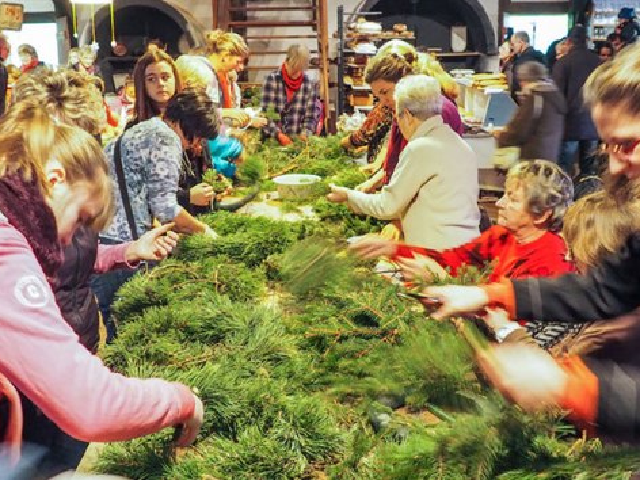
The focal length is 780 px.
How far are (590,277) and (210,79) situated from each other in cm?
330

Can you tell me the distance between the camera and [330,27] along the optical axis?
545 inches

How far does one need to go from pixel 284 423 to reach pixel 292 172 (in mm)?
3361

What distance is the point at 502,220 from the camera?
9.30 feet

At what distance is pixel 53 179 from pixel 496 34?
1469 cm

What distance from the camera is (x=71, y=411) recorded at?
1.18 metres

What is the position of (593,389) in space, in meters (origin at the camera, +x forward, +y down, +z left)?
(1.20, 0.23, -0.42)

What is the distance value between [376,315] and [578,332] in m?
0.58

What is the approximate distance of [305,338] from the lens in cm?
207

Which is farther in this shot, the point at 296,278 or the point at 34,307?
the point at 296,278

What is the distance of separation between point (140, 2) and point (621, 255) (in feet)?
46.3

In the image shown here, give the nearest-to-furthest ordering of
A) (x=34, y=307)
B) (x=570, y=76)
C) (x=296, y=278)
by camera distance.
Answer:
(x=34, y=307)
(x=296, y=278)
(x=570, y=76)

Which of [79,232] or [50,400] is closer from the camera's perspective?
[50,400]

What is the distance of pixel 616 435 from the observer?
123cm

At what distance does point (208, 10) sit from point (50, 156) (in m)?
13.6

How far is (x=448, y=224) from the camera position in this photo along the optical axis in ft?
11.0

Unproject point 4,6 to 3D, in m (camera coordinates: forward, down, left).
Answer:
(12.15, -3.70, 4.99)

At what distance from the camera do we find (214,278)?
8.12 feet

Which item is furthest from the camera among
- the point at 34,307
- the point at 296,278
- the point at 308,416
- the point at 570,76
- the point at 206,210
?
the point at 570,76

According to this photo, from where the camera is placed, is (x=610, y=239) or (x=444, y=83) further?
(x=444, y=83)

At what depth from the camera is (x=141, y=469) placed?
58.0 inches

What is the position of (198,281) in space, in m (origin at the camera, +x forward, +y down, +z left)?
(2.47, 0.13, 0.39)

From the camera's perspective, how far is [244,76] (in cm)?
1319
